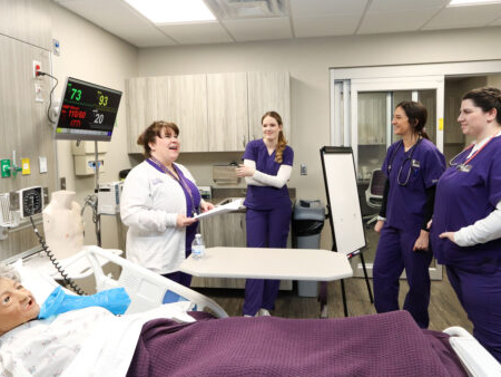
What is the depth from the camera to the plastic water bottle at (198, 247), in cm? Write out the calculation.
Edge pixels: (199, 233), (197, 258)
Actual size across the view ≈ 12.1 cm
Size in the image = √((199 - 197)² + (258 - 233)²) = 25 px
Focal length ≈ 420 px
Distance = focal length · actual size / size in the image = 420 · 12.1 / 25 = 203.3 cm
